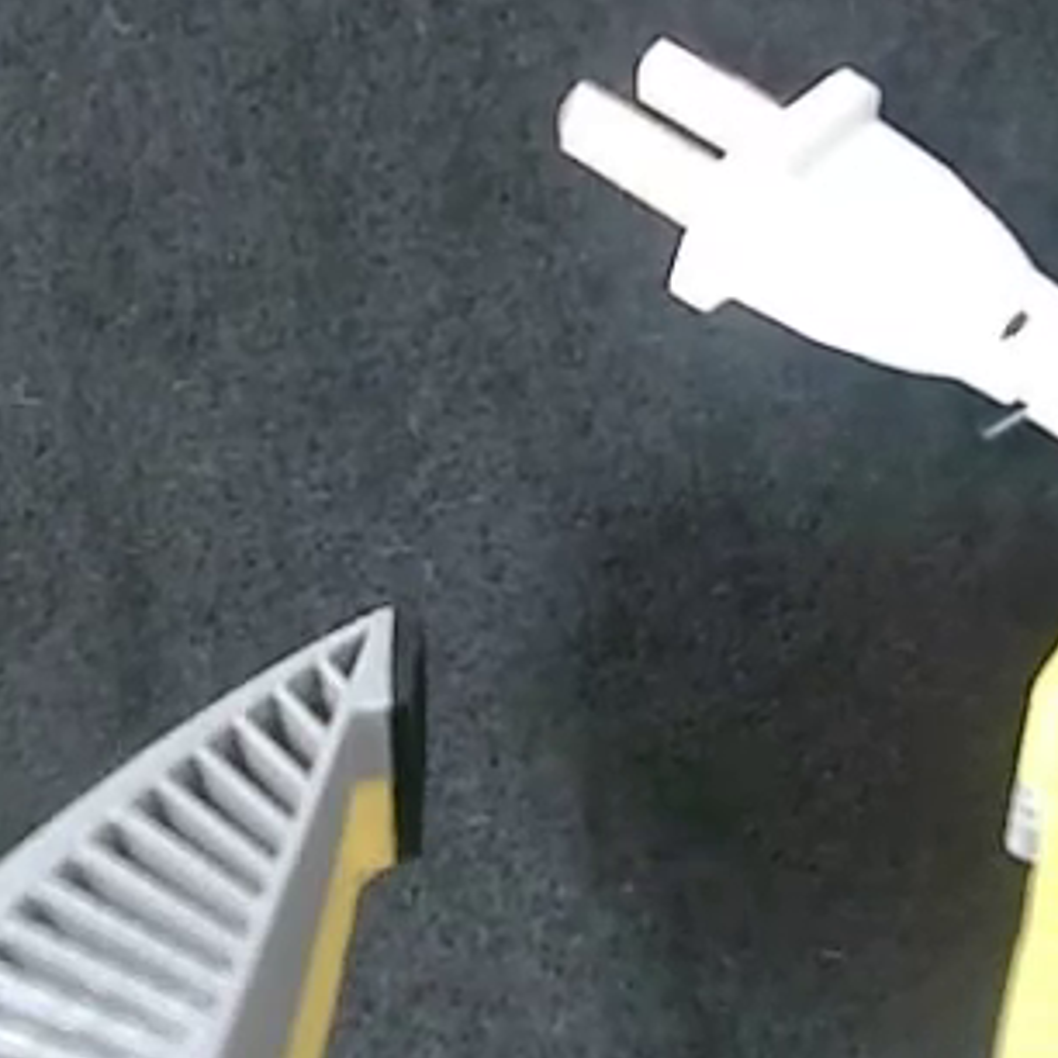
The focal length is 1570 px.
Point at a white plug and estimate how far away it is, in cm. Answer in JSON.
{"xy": [817, 219], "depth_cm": 12.1}
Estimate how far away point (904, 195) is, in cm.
12.1
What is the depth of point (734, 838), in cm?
13.7
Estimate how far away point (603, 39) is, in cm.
14.8
